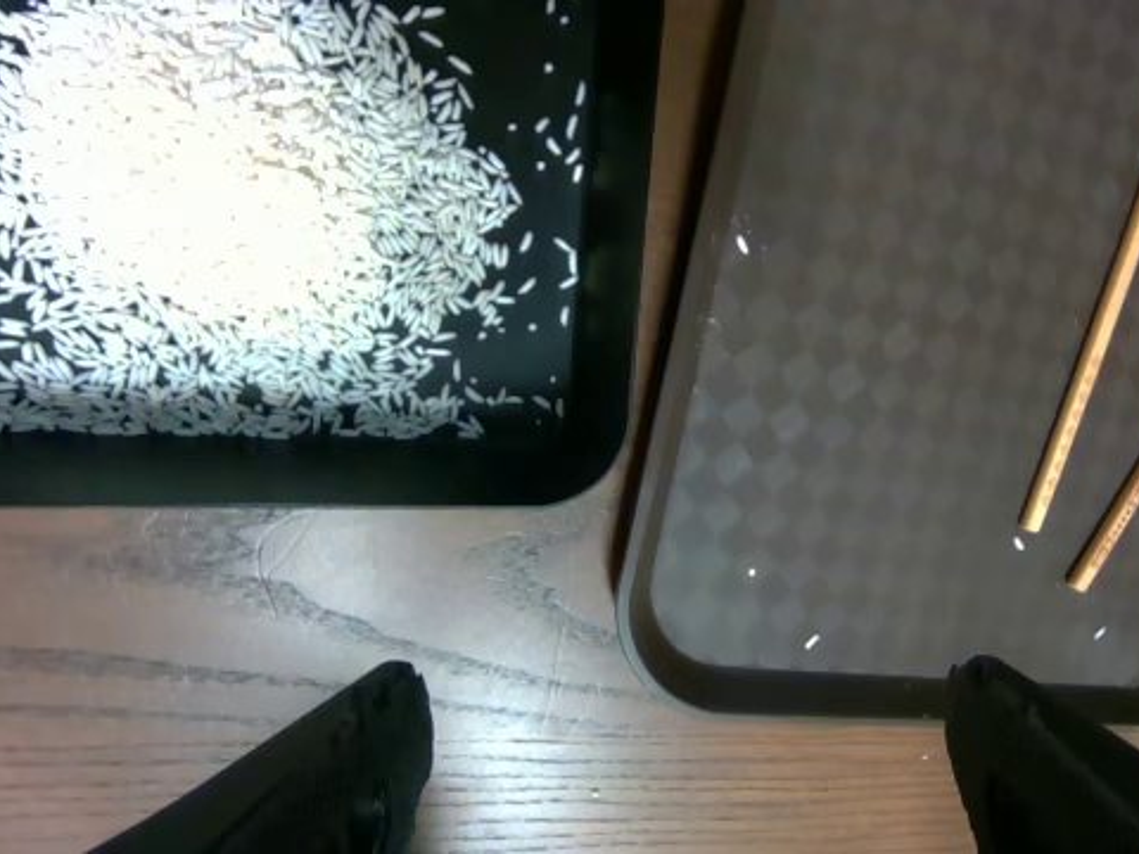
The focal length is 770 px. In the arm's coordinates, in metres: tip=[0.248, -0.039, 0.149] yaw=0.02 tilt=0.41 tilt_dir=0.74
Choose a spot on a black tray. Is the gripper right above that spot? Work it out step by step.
Black tray: at (542, 459)
Where the gripper would land: (529, 457)
Gap right in the image ≈ 0.005 m
Gap up in the image ≈ -0.002 m
Image right, in the arm's axes = (cos(yaw), sin(yaw)) = (cos(0.02), sin(0.02)) = (1.000, 0.020)
Image up, in the arm's axes = (-sin(yaw), cos(yaw)) = (-0.020, 1.000)
Move = gap right × image right + gap up × image up = 0.005 × (1.000, 0.020) + (-0.002) × (-0.020, 1.000) = (0.005, -0.002) m
New position = tip + move = (0.248, -0.039) + (0.005, -0.002) = (0.253, -0.041) m
Length of the move = √(0.005² + (-0.002)²) = 0.005 m
Lined up (within 0.02 m)? 0.005 < 0.02, so yes
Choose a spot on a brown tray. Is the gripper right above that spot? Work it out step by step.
Brown tray: at (938, 134)
Where the gripper would land: (529, 457)
Gap right in the image ≈ 0.139 m
Gap up in the image ≈ 0.101 m
Image right, in the arm's axes = (cos(yaw), sin(yaw)) = (cos(0.02), sin(0.02)) = (1.000, 0.020)
Image up, in the arm's axes = (-sin(yaw), cos(yaw)) = (-0.020, 1.000)
Move = gap right × image right + gap up × image up = 0.139 × (1.000, 0.020) + 0.101 × (-0.020, 1.000) = (0.137, 0.104) m
New position = tip + move = (0.248, -0.039) + (0.137, 0.104) = (0.385, 0.065) m
Length of the move = √(0.137² + 0.104²) = 0.172 m
Lined up (within 0.02 m)? 0.172 ≥ 0.02, so no
